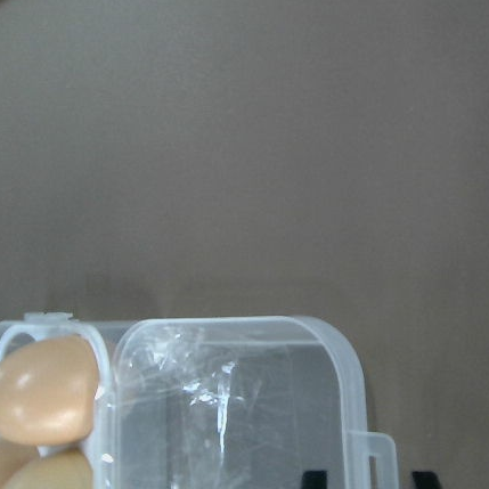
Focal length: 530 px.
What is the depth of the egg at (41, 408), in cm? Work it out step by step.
True span ≈ 4.1 cm
Edge pixels: (31, 343), (47, 445)
Apparent span = sqrt((47 - 31)^2 + (445 - 343)^2) = 103 px
Distance from the camera = focal length * true span / apparent span = 530 * 4.1 / 103 = 21.1 cm
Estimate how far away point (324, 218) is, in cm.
20.1
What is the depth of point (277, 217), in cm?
21.4
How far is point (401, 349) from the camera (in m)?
0.180
